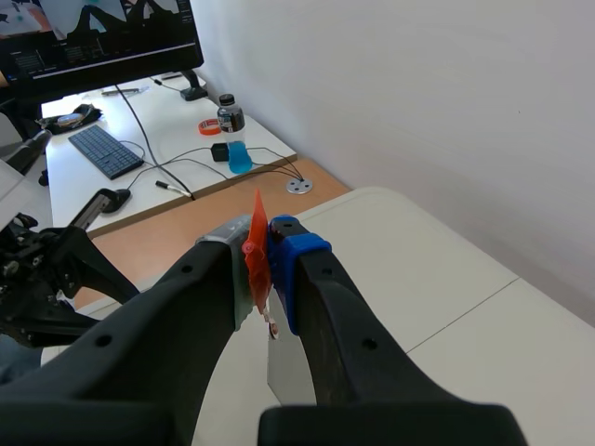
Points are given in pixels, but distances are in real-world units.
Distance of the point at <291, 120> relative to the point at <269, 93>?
14.2 cm
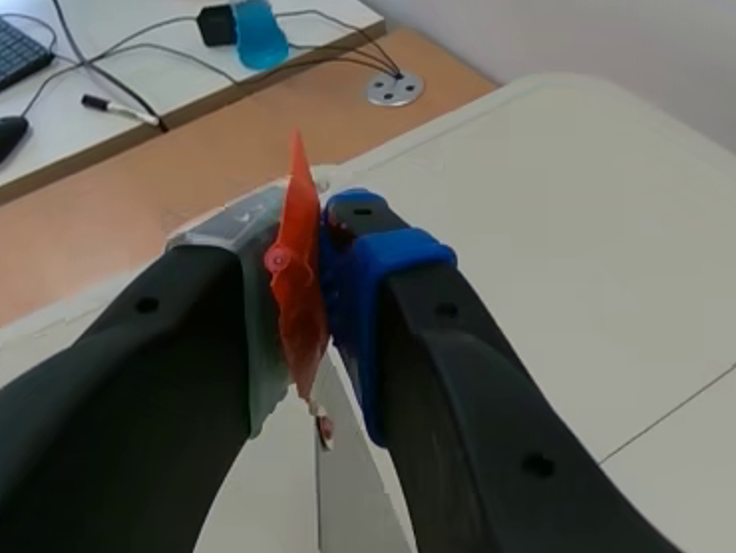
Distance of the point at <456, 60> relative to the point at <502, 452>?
97.7 cm
